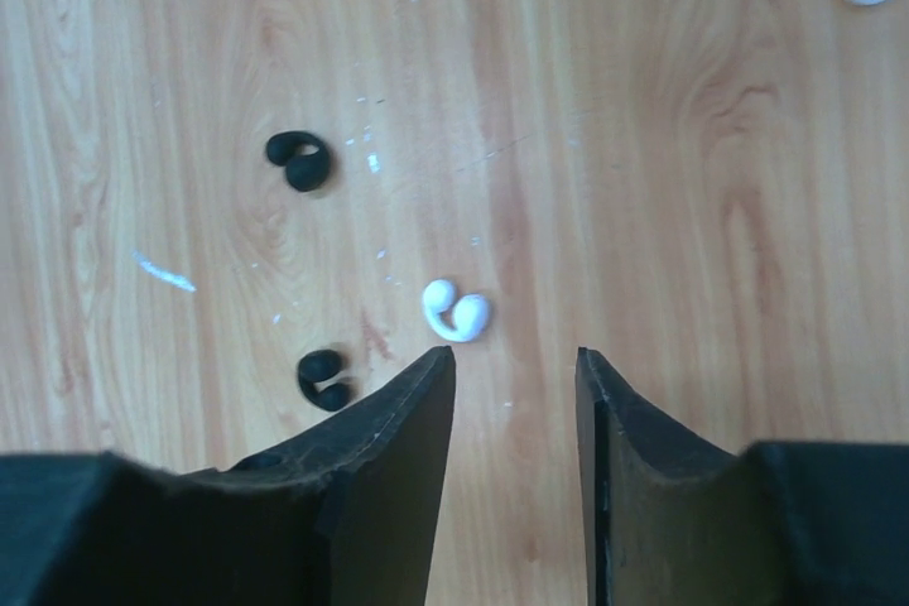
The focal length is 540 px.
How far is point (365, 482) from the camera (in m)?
0.072
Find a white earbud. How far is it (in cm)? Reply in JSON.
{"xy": [474, 308], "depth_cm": 21.8}
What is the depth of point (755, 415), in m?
0.220
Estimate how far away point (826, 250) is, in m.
0.215
